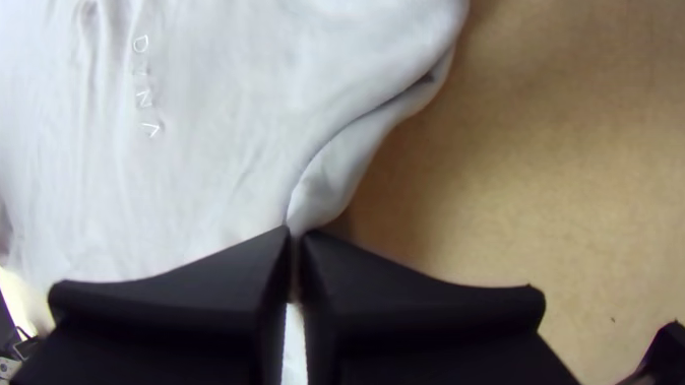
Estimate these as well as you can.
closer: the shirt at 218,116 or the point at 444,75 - the point at 444,75
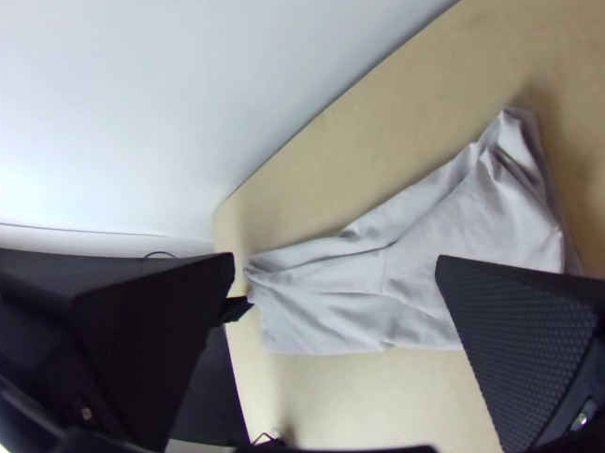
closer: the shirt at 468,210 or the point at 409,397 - the shirt at 468,210
